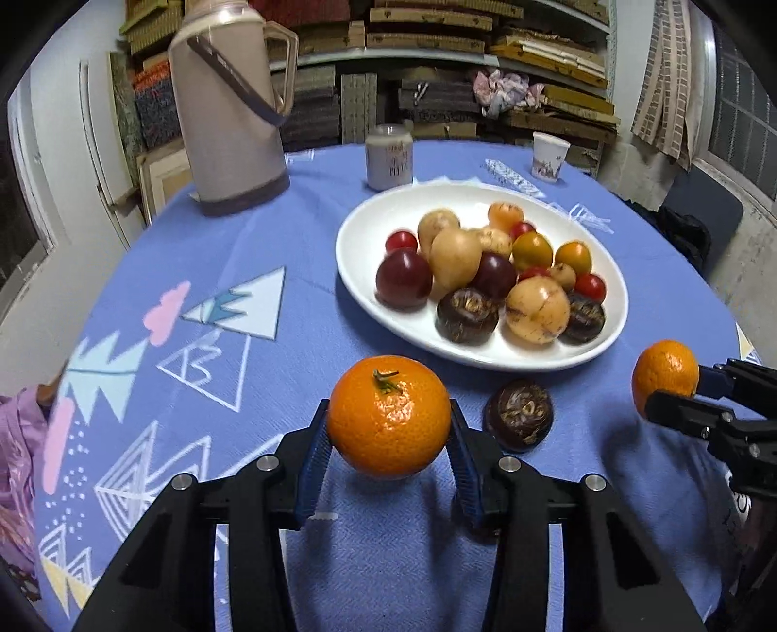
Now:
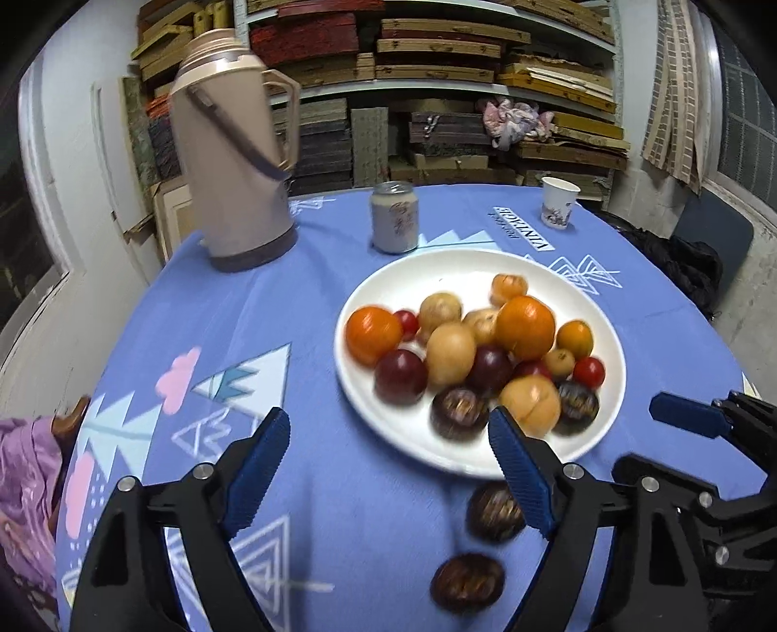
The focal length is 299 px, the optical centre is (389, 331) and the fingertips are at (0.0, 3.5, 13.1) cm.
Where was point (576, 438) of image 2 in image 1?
[586, 344]
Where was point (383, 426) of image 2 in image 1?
[391, 320]
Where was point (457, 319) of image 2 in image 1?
[458, 231]
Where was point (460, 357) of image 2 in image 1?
[466, 257]
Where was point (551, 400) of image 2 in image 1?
[561, 298]
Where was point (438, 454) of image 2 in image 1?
[452, 347]
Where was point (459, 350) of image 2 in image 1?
[465, 250]
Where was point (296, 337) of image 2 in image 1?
[291, 261]
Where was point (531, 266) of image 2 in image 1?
[525, 201]
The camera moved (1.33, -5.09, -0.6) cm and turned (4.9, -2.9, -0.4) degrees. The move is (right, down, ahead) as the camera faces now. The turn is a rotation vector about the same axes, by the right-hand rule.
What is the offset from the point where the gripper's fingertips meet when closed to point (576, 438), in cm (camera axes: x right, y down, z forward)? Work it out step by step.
Match in image 1: (586, 344)
Lens distortion: too large to triangulate
Depth by eye ≈ 17.2 cm
Right of the camera ≈ 13.3 cm
Down from the camera ≈ 7.6 cm
From the fingertips = (right, down, depth) - fingertips = (13.3, 7.6, 17.2) - (0.0, 3.5, 13.1) = (13.3, 4.1, 4.1) cm
If I closed now, would that point be between the fingertips? no
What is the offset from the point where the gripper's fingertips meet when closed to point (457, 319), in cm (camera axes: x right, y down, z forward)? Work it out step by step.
Match in image 1: (458, 231)
Lens distortion: too large to triangulate
Depth by eye ≈ 23.6 cm
Right of the camera = (x - centre x) · depth / focal length = (457 - 389) · 23.6 / 299 = 5.4 cm
Down from the camera = (y - centre y) · depth / focal length = (319 - 331) · 23.6 / 299 = -0.9 cm
From the fingertips = (right, down, depth) - fingertips = (5.4, -0.9, 23.6) - (0.0, 3.5, 13.1) = (5.4, -4.4, 10.5) cm
If I closed now, would that point be between the fingertips? no
